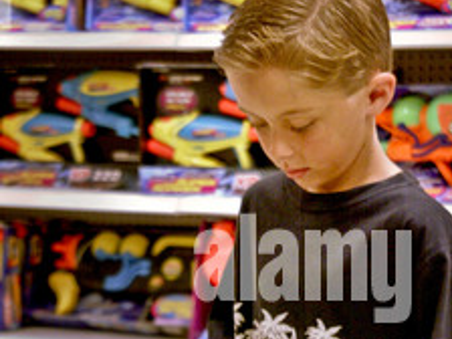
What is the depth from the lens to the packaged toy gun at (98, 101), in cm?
277.3
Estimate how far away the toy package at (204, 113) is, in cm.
264.1
